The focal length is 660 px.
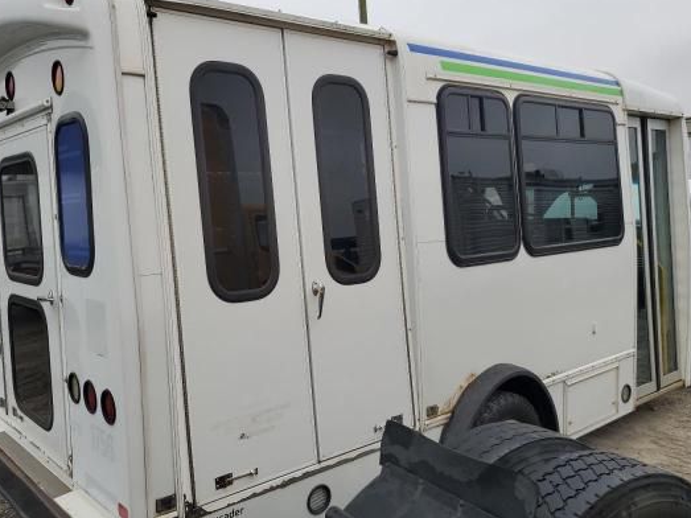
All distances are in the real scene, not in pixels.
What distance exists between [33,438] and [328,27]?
260cm

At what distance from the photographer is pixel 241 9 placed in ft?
9.03

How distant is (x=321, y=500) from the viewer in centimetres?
300

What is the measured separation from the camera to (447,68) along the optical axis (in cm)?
353

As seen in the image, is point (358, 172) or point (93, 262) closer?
point (93, 262)

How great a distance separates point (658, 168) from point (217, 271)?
4.18m

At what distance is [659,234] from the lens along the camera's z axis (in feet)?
17.7

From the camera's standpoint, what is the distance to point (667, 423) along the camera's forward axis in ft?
18.1

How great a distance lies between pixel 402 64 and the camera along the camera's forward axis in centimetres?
333

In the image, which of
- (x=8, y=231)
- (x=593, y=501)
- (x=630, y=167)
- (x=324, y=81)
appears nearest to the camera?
(x=593, y=501)

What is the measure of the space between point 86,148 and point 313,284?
1.10m

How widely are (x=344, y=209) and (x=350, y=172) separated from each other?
0.19 meters

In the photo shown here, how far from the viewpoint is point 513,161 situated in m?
3.95

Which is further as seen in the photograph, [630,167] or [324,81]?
[630,167]

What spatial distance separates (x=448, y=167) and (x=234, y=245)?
1.36 metres

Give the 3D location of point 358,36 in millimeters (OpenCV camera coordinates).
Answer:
(63, -1061, 3175)

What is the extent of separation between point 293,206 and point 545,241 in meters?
1.92

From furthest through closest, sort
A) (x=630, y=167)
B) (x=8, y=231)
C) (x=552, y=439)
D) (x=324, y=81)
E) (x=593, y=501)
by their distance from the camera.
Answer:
(x=630, y=167)
(x=8, y=231)
(x=324, y=81)
(x=552, y=439)
(x=593, y=501)

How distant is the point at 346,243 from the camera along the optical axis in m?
3.12

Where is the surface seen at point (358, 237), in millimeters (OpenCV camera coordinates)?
(63, -104, 3172)

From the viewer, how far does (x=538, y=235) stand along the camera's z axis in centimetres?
410

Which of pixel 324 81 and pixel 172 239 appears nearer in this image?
pixel 172 239

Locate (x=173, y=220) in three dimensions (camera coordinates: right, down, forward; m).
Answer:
(-0.66, -0.15, 2.56)
